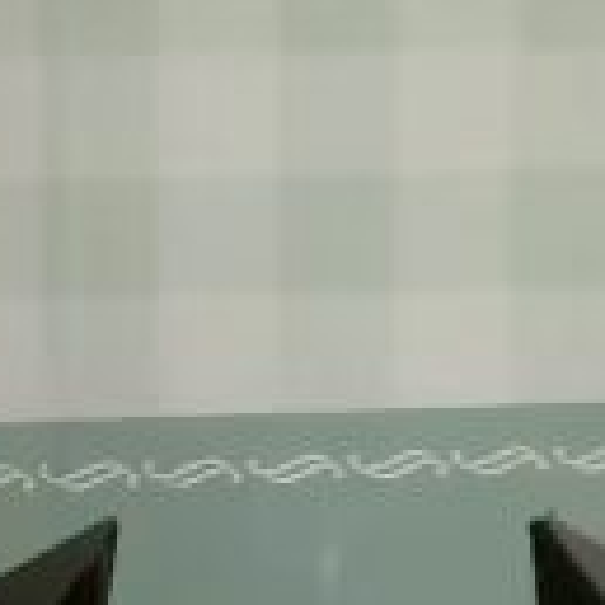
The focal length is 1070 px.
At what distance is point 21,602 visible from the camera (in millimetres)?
154

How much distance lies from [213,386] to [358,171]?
0.094 m

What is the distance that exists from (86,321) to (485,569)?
169 mm

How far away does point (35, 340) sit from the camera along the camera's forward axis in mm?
388

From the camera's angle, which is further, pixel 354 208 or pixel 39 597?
pixel 354 208

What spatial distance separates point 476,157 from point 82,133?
0.464 ft

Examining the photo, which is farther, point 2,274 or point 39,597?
point 2,274

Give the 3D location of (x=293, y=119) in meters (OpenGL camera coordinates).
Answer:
(-0.003, 0.066, -0.388)

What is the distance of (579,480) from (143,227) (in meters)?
0.182

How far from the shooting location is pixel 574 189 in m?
0.389

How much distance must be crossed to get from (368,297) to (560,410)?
0.081 m

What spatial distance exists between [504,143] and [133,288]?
5.65 inches

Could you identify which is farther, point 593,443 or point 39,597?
point 593,443

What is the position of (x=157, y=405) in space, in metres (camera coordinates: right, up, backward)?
(-0.053, -0.037, -0.388)

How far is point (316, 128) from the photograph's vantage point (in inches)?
15.28

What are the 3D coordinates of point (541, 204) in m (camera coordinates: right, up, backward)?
(0.086, 0.036, -0.389)

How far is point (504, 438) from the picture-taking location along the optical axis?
0.387m

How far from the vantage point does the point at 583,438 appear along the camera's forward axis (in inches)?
15.24

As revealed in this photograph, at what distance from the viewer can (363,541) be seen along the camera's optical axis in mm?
385

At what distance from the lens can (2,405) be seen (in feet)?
1.272

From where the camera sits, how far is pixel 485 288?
38.9cm
